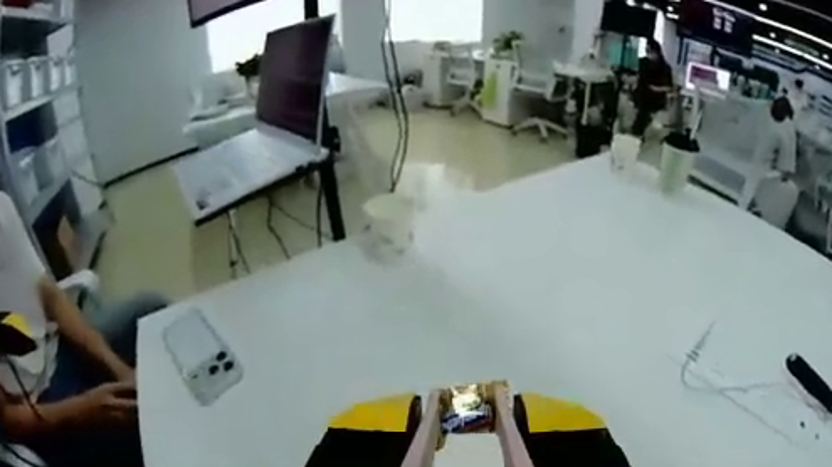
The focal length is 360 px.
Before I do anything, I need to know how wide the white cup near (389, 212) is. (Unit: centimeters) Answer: 6.6 centimeters.
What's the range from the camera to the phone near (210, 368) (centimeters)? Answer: 30.1 centimeters.
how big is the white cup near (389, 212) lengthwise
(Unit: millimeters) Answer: 93 millimeters.
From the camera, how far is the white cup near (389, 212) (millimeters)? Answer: 477 millimeters.
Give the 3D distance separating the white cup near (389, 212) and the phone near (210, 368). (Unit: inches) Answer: 12.2 inches.
